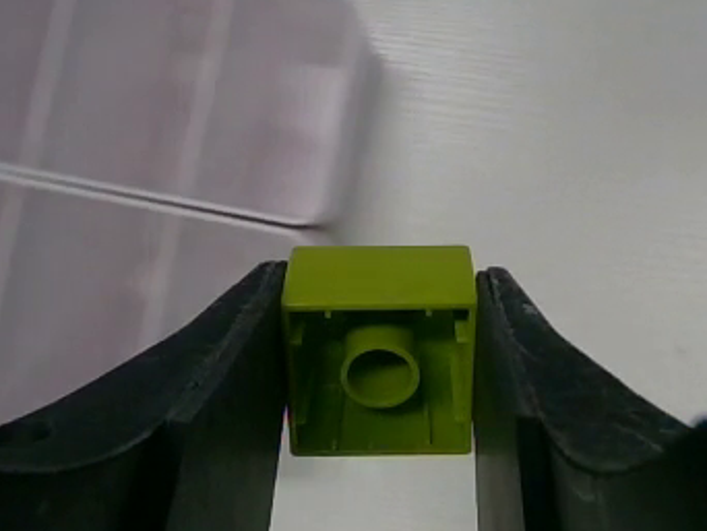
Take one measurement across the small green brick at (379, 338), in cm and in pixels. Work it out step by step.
True size ≈ 3.5 cm
Edges: (379, 246), (379, 453)
Apparent size = 453 − 246 = 207 px
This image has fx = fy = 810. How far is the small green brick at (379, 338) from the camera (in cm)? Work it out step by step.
Depth = focal length × true size ÷ apparent size = 810 × 3.5 ÷ 207 = 13.7 cm
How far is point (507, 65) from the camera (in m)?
0.386
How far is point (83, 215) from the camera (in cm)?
32.5
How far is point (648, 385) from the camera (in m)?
0.370
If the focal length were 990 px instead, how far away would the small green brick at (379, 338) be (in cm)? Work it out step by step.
Depth = focal length × true size ÷ apparent size = 990 × 3.5 ÷ 207 = 16.7 cm
